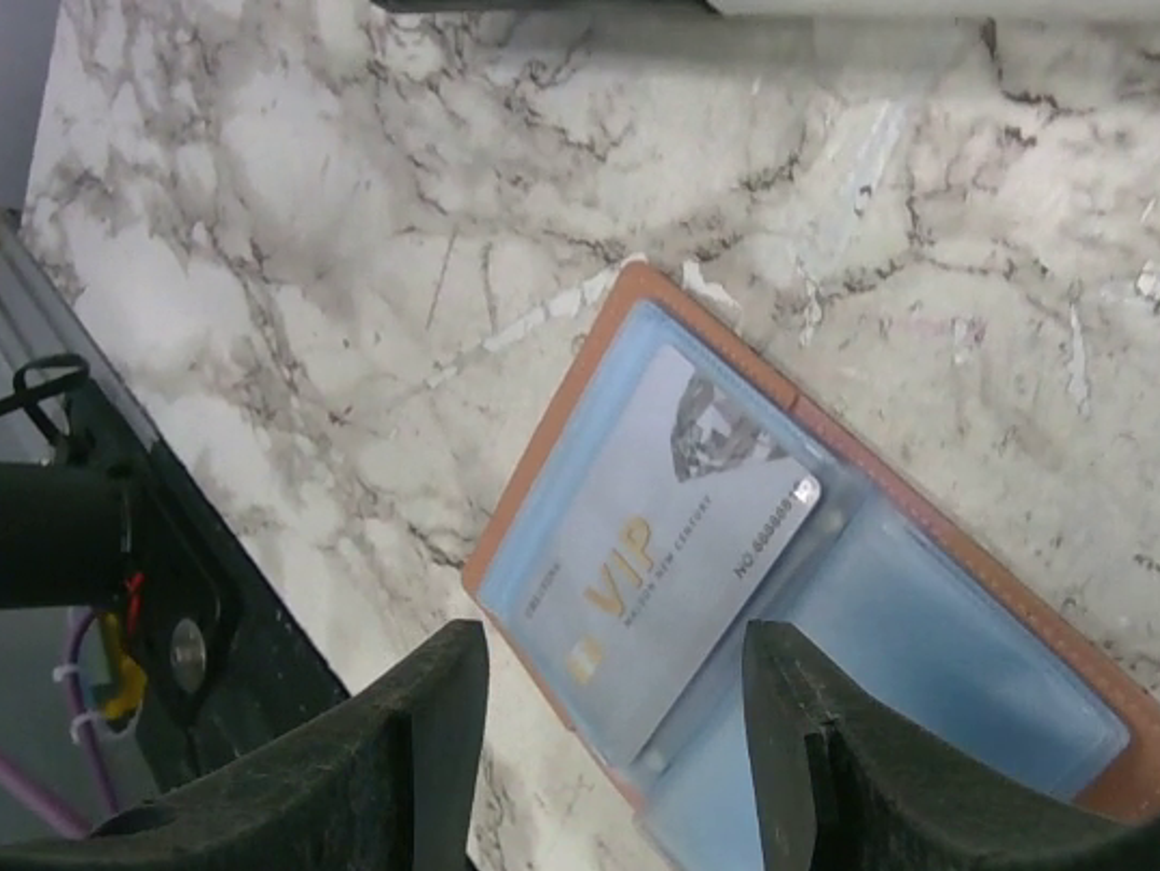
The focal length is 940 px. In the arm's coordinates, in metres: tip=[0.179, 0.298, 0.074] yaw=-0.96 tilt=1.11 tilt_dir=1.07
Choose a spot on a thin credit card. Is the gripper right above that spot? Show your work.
Thin credit card: at (695, 501)
Going straight down, the gripper lands at: (823, 622)
Gap right in the picture ≈ -0.025 m
Gap up in the picture ≈ 0.026 m
Picture right, in the arm's axes = (cos(yaw), sin(yaw)) = (cos(-0.96), sin(-0.96)) = (0.574, -0.819)
Picture up, in the arm's axes = (-sin(yaw), cos(yaw)) = (0.819, 0.574)
Move = gap right × picture right + gap up × picture up = -0.025 × (0.574, -0.819) + 0.026 × (0.819, 0.574) = (0.007, 0.035) m
New position = tip + move = (0.179, 0.298) + (0.007, 0.035) = (0.186, 0.333) m
Distance to move = √(0.007² + 0.035²) = 0.036 m
Lined up (within 0.02 m)? 0.036 ≥ 0.02, so no
